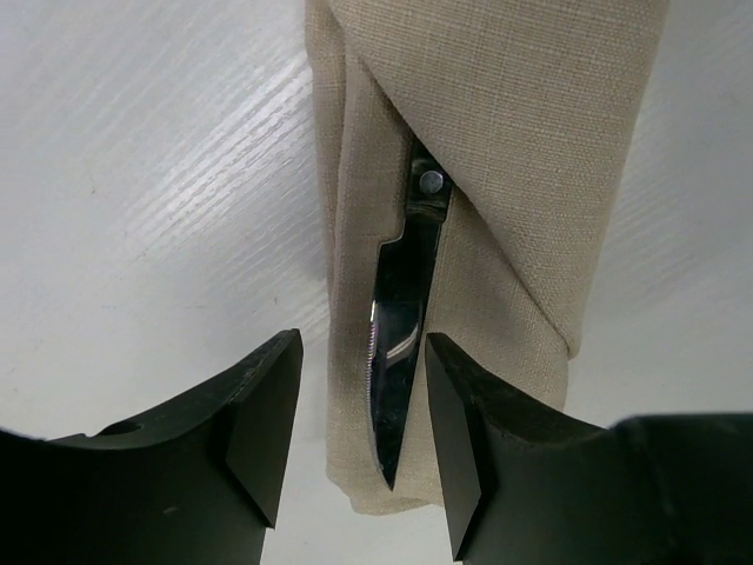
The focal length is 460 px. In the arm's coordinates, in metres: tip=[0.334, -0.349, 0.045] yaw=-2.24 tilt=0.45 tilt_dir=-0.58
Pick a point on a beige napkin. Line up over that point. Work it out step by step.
Beige napkin: pixel (519, 93)
Going straight down, the gripper lands at: (363, 328)
Gap right in the picture ≈ 0.041 m
Gap up in the picture ≈ 0.073 m
Picture right, in the arm's axes = (cos(yaw), sin(yaw)) = (cos(-2.24), sin(-2.24)) = (-0.620, -0.784)
Picture up, in the arm's axes = (-sin(yaw), cos(yaw)) = (0.784, -0.620)
Move = gap right × picture right + gap up × picture up = 0.041 × (-0.620, -0.784) + 0.073 × (0.784, -0.620) = (0.032, -0.077) m
Target = tip + move = (0.334, -0.349) + (0.032, -0.077) = (0.366, -0.426) m
Distance to move = √(0.032² + (-0.077)²) = 0.083 m
Lined up to begin with (within 0.02 m)? 0.083 ≥ 0.02, so no
